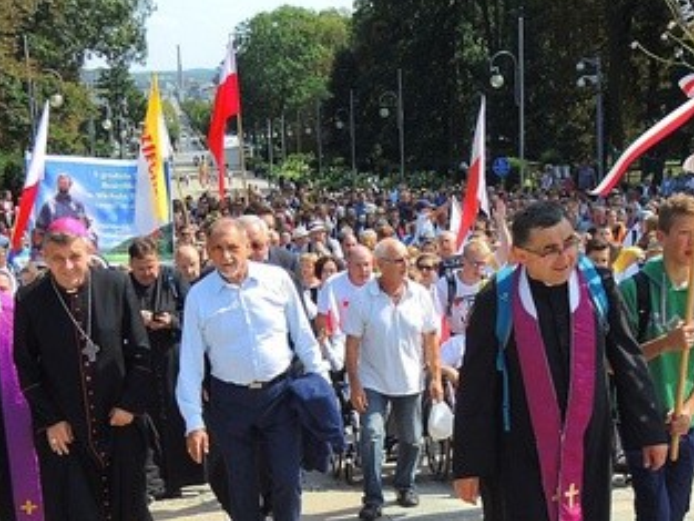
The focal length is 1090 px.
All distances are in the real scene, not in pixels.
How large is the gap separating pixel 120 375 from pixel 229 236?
3.08 ft

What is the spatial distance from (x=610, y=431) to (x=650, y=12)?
129ft

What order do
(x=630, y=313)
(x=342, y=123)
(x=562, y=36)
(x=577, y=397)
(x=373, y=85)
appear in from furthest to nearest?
(x=342, y=123) → (x=373, y=85) → (x=562, y=36) → (x=630, y=313) → (x=577, y=397)

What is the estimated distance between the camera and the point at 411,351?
7395 millimetres

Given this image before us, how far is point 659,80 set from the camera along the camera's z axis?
140ft

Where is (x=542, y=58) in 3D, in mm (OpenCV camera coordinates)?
(9171, -9506, 52439)

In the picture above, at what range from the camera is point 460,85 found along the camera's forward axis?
54.3m

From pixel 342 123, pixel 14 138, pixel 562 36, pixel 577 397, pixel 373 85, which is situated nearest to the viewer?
pixel 577 397

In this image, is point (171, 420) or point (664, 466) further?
point (171, 420)

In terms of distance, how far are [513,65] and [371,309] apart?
4476cm

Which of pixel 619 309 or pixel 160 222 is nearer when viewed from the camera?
pixel 619 309

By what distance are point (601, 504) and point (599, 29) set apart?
1828 inches

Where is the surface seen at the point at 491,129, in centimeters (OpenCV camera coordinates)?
(698, -635, 5384)

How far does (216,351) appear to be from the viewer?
5.75 meters

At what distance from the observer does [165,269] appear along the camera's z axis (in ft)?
26.3

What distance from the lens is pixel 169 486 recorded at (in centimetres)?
808

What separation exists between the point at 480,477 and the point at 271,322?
184cm

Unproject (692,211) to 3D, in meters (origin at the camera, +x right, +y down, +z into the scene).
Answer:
(1.51, -0.21, 4.88)

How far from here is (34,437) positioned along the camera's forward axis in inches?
229

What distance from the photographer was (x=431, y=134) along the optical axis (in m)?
57.1

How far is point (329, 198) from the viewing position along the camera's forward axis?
122 feet

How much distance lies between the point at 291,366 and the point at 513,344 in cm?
191

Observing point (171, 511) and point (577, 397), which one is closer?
point (577, 397)
